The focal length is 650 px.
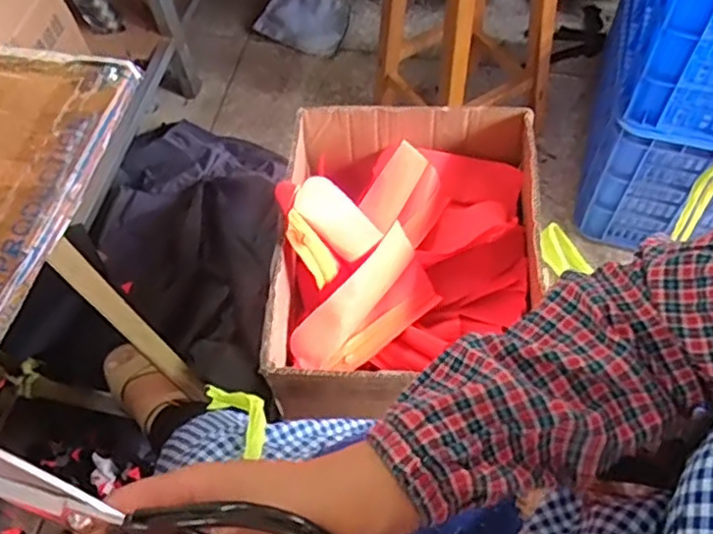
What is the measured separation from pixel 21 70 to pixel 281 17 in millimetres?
1209

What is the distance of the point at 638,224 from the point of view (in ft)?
3.79

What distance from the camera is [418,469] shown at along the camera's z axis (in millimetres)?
291

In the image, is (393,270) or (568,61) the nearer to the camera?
(393,270)

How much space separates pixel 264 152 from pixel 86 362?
0.57 m

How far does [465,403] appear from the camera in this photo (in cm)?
31.0

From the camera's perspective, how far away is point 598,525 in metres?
0.36

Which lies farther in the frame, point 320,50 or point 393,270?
point 320,50

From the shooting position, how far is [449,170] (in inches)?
35.03

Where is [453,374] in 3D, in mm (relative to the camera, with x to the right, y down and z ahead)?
(50, 55, 333)

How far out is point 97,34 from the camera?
1.30 m

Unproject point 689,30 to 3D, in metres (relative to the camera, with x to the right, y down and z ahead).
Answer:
(0.426, -0.302, 0.826)

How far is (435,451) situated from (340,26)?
142.1 cm

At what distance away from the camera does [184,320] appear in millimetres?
1183

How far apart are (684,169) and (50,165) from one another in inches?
36.47

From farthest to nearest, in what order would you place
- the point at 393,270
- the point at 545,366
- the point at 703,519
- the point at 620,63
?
the point at 620,63
the point at 393,270
the point at 545,366
the point at 703,519

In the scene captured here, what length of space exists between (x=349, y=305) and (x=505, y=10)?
42.21 inches

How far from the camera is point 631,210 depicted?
3.710ft

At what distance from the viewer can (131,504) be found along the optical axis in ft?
0.92

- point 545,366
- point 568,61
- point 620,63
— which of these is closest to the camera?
point 545,366

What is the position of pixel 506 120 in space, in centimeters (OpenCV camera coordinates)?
(19.7, -19.3, 85.1)

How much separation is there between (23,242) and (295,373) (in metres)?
0.35

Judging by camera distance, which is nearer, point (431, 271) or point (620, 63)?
point (431, 271)
